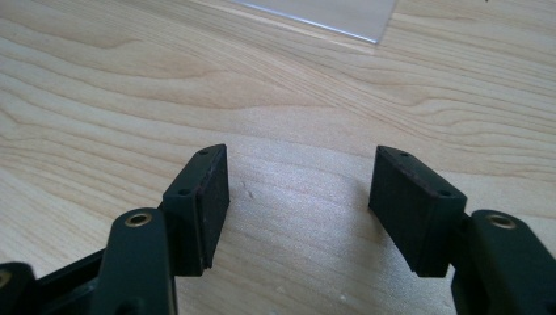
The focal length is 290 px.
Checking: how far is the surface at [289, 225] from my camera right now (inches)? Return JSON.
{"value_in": 4}
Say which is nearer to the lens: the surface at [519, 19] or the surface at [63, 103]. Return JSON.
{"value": "surface at [63, 103]"}
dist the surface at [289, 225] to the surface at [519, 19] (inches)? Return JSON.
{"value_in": 7}
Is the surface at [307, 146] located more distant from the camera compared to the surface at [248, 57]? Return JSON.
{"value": false}
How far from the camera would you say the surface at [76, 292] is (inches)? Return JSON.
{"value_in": 2}
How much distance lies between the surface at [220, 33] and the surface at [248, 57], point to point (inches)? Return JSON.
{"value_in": 1}
